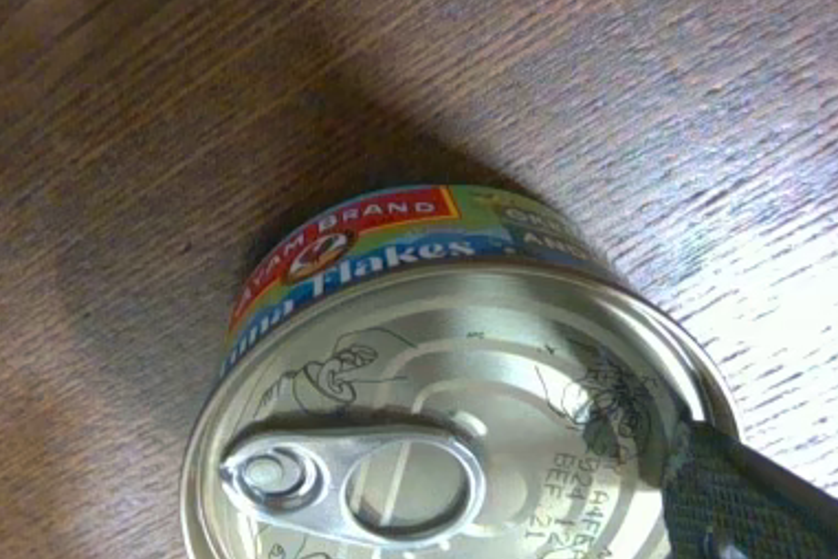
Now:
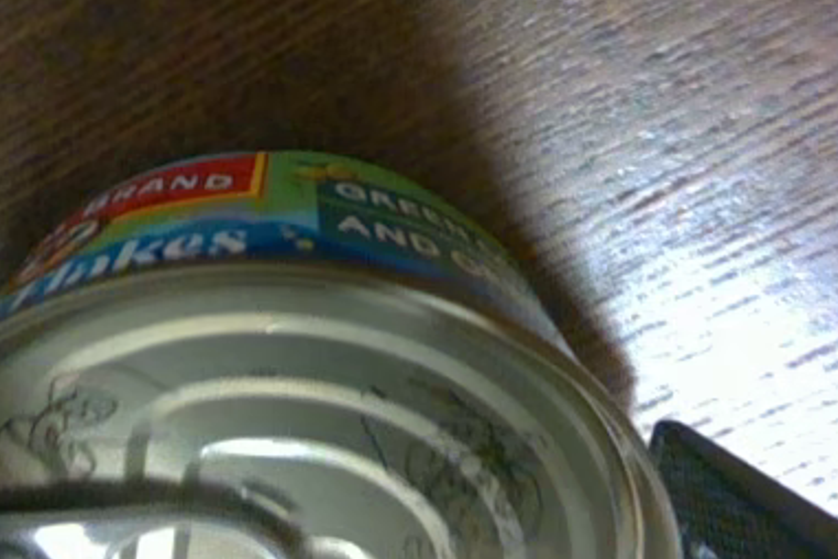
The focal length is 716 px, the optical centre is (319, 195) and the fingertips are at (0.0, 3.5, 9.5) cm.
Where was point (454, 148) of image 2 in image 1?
[564, 171]
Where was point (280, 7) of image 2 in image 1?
[435, 82]
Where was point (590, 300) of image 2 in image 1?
[677, 277]
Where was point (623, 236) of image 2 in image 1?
[698, 226]
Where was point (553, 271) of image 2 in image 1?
[646, 257]
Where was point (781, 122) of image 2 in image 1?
[816, 131]
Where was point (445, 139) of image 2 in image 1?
[557, 165]
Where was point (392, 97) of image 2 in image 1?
[517, 138]
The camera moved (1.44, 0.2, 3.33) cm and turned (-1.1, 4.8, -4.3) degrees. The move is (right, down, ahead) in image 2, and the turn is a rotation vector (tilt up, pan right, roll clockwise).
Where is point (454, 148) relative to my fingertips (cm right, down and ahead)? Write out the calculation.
Same point in image 1: (564, 171)
Lens distortion: small
With the camera's turn undone = (564, 171) rotated by (1.1, -4.8, 4.3) degrees = (500, 174)
Disparity in x = 500 - 454 = 46 px
Pixels from centre = 500 - 319 = 181 px
Depth = (focal length × move right - pixels from centre × move ahead) / disparity = (716 × 1.44 - 181 × 3.33) / 46 = (1031.04 - 602.73) / 46 = 428.31 / 46 = 9.3 cm
Right of the camera = (x - centre x) × depth / focal length = (454 - 319) × 9.3 / 716 = 1.8 cm
Down from the camera = (y - centre y) × depth / focal length = (148 - 195) × 9.3 / 716 = -0.6 cm
From the fingertips = (right, down, depth) - fingertips = (1.8, -0.6, 9.3) - (0.0, 3.5, 9.5) = (1.8, -4.1, -0.2) cm
Is that point where the fingertips would close? no
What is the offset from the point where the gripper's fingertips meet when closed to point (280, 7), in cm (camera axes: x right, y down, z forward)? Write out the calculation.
Same point in image 1: (435, 82)
Lens distortion: small
With the camera's turn undone = (435, 82) rotated by (1.1, -4.8, 4.3) degrees = (383, 76)
Disparity in x = 383 - 280 = 103 px
Pixels from centre = 383 - 319 = 64 px
Depth = (focal length × move right - pixels from centre × move ahead) / disparity = (716 × 1.44 - 64 × 3.33) / 103 = (1031.04 - 213.12) / 103 = 817.92 / 103 = 7.9 cm
Right of the camera = (x - centre x) × depth / focal length = (280 - 319) × 7.9 / 716 = -0.4 cm
Down from the camera = (y - centre y) × depth / focal length = (7 - 195) × 7.9 / 716 = -2.1 cm
From the fingertips = (right, down, depth) - fingertips = (-0.4, -2.1, 7.9) - (0.0, 3.5, 9.5) = (-0.4, -5.6, -1.6) cm
Is that point where the fingertips would close? no
